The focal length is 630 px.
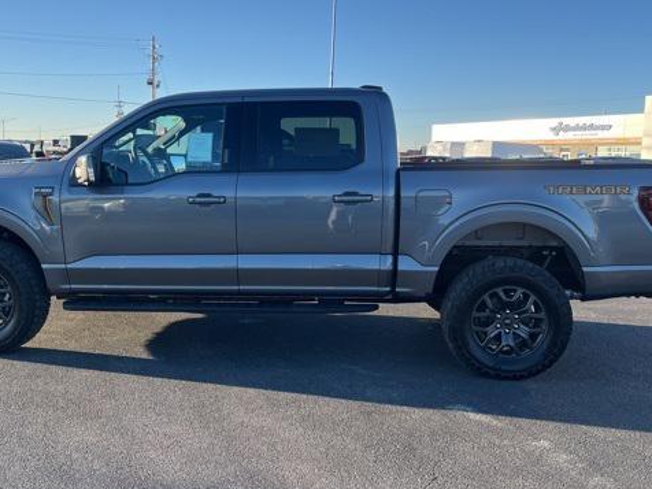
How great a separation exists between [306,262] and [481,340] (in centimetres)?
146

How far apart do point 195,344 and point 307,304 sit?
1.18 metres

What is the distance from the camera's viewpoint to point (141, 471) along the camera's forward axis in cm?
332

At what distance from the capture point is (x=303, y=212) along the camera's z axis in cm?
477

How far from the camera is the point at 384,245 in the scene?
4827mm

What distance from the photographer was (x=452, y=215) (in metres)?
4.77

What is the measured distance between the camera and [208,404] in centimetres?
421

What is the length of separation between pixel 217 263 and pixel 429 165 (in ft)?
5.90

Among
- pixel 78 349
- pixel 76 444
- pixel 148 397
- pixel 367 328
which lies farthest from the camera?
pixel 367 328

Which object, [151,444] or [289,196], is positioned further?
[289,196]

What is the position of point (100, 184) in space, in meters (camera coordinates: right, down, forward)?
(-1.73, -0.46, 4.75)

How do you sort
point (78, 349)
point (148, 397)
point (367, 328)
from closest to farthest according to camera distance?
1. point (148, 397)
2. point (78, 349)
3. point (367, 328)

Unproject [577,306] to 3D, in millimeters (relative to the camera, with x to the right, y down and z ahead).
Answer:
(2839, 698, 7418)

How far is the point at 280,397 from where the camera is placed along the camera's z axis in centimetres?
437

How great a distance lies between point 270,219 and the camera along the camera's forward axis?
4.79 m

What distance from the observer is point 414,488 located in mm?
3282

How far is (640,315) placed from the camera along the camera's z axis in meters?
7.10

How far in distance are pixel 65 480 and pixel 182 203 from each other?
2.21 meters

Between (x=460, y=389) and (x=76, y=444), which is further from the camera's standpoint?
(x=460, y=389)

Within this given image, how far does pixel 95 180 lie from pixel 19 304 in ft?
3.89

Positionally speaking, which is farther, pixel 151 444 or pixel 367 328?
pixel 367 328

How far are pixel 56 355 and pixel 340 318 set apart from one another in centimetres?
278

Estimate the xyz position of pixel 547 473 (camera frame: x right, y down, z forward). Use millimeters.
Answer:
(1182, 1227, 3509)
